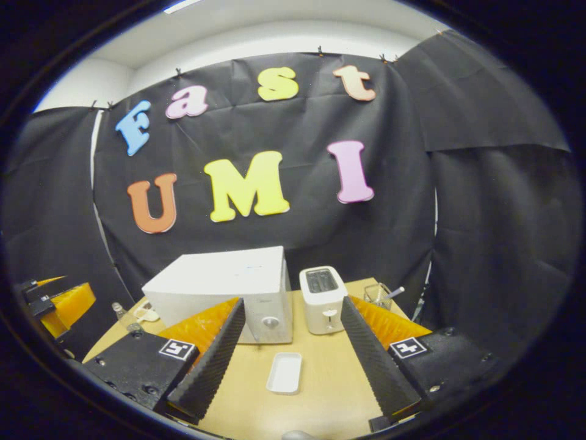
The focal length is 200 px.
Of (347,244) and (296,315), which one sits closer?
(296,315)

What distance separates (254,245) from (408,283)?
885mm

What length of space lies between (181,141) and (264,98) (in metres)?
0.462

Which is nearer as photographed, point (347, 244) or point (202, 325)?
point (202, 325)

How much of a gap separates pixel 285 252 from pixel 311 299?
41.5 centimetres

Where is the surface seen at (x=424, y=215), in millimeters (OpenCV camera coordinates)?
(675, -33, 834)

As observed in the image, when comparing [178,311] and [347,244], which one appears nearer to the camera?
[178,311]

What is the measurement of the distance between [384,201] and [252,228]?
0.632 m

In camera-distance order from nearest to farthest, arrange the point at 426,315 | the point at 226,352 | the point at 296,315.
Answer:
the point at 226,352 < the point at 296,315 < the point at 426,315

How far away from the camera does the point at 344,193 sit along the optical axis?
83.4cm

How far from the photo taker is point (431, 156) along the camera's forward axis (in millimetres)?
745

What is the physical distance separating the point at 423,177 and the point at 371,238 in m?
0.450

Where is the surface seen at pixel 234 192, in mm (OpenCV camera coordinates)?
(-261, -140, 840)

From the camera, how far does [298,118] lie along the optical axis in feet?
2.593

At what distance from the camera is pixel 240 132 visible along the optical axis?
0.789 meters

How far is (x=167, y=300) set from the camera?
0.414 metres

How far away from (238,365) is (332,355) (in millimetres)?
262

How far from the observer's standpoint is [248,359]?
1.321ft

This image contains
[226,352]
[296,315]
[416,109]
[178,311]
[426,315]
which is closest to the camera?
[226,352]

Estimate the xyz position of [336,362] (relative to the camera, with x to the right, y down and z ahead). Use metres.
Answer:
(0.118, 0.417, 0.367)

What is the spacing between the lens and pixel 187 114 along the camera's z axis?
74.4 cm

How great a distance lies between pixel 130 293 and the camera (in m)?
0.827

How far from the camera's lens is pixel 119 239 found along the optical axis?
778 millimetres
